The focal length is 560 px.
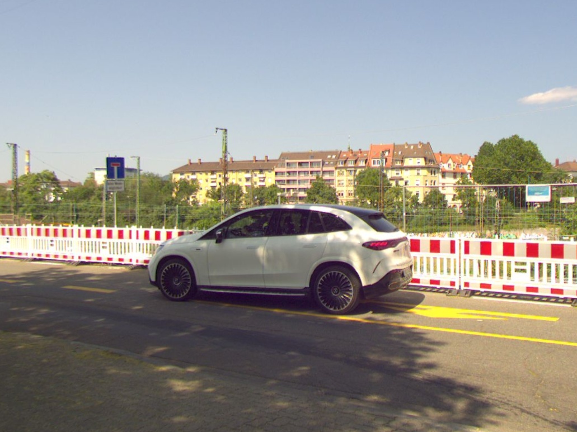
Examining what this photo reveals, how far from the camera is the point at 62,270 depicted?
14667mm

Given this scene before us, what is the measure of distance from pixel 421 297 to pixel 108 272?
26.5ft

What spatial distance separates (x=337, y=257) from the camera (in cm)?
866

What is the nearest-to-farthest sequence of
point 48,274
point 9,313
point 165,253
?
point 9,313
point 165,253
point 48,274

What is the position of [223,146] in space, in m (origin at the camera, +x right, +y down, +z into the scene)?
(-7.05, -7.30, 60.81)

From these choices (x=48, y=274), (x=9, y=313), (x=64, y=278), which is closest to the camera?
(x=9, y=313)

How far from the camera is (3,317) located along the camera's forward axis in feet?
28.7

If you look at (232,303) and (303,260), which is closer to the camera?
(303,260)

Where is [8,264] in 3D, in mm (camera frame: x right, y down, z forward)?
(-8154, 1351, 16404)

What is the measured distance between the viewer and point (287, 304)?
370 inches

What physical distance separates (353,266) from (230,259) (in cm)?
216

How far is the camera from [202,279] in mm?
9639

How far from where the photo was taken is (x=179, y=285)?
9873 millimetres

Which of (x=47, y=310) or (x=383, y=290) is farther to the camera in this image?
(x=47, y=310)

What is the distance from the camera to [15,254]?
1738 cm

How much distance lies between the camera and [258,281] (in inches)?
365

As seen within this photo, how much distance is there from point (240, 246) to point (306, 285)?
1324 mm

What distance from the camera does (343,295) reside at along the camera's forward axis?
8.54 metres

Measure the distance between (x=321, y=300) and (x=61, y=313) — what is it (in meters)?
4.23

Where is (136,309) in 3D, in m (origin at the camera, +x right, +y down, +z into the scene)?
(-2.50, 1.49, 9.23)

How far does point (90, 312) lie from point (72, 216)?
170 feet

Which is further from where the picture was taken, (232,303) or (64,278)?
(64,278)

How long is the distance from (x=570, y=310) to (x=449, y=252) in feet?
8.21
